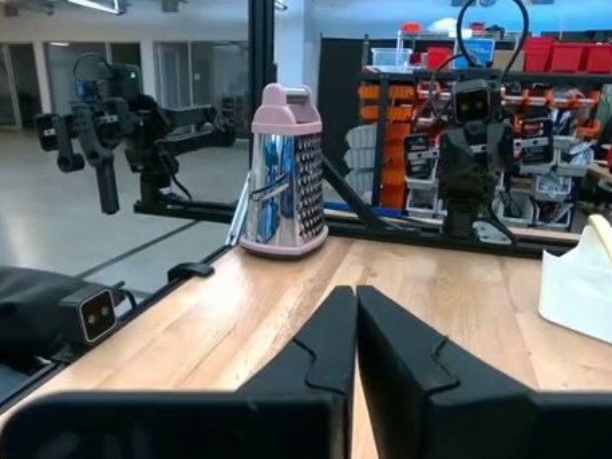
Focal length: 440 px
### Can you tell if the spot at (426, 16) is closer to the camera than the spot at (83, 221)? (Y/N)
N

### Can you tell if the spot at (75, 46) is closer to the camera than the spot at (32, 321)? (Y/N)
N

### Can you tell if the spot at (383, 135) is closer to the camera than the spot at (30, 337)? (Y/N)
N

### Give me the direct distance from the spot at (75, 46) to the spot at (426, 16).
3.92 m

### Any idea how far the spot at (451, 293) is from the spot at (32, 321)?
0.63 m

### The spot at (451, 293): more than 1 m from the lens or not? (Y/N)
N

